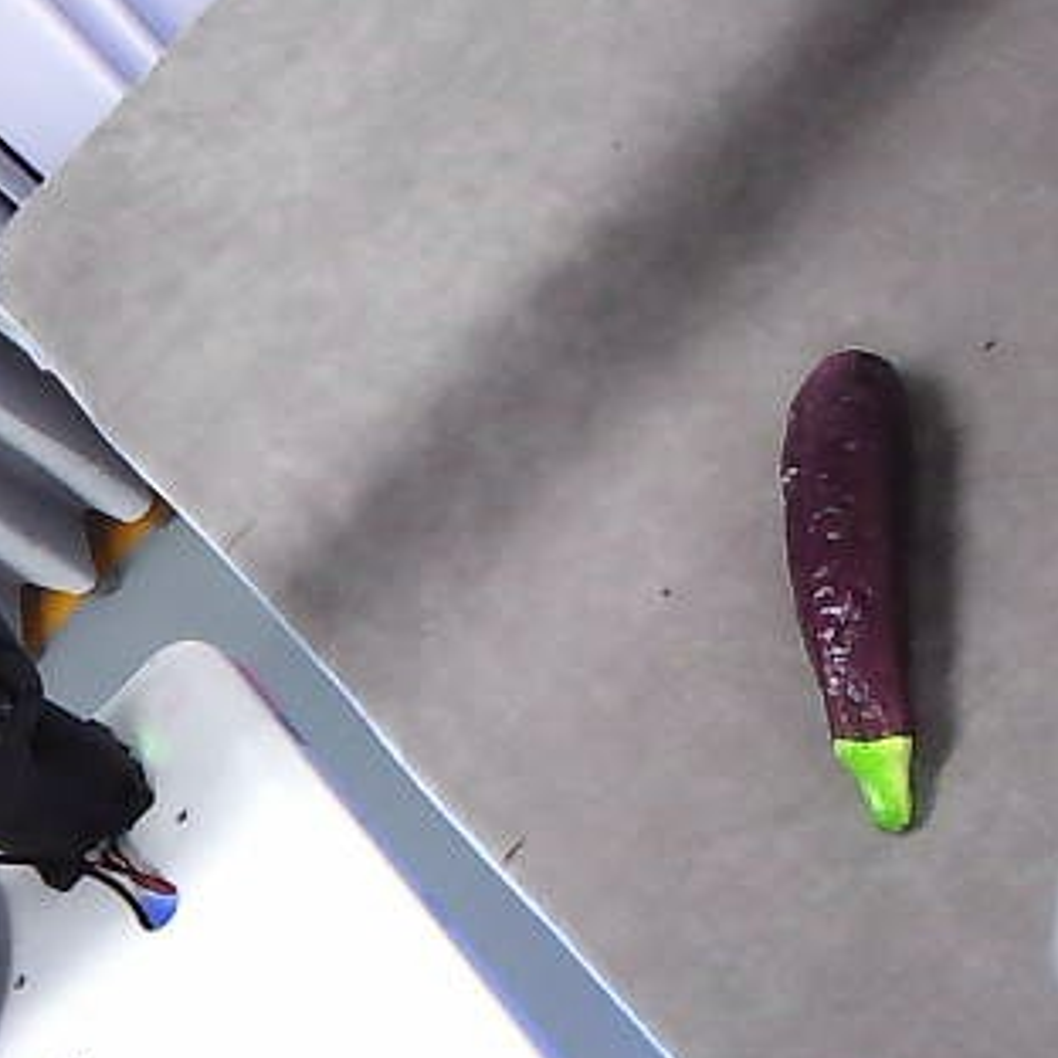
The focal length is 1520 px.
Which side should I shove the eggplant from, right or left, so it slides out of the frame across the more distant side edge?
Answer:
right
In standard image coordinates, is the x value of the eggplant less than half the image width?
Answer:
no
